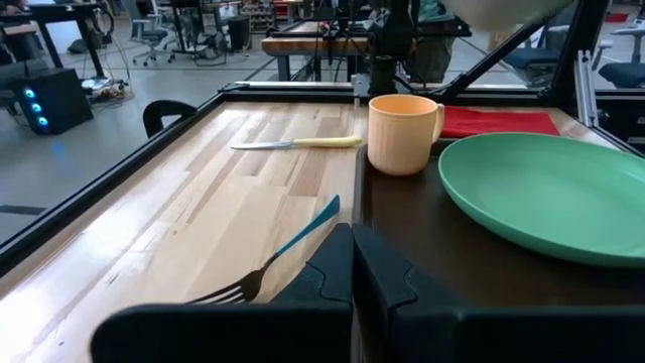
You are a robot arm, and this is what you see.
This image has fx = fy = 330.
The fork sits 0.195 m from the gripper's fingertips.
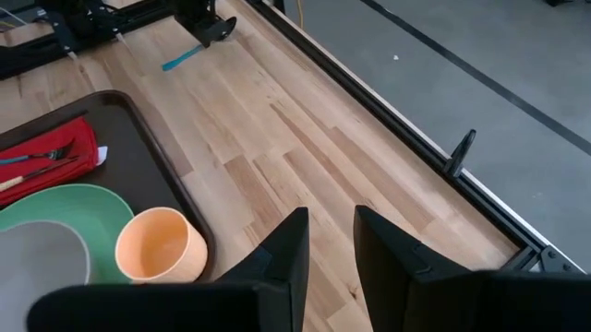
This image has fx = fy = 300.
The orange cup sits 0.363 m from the gripper's fingertips.
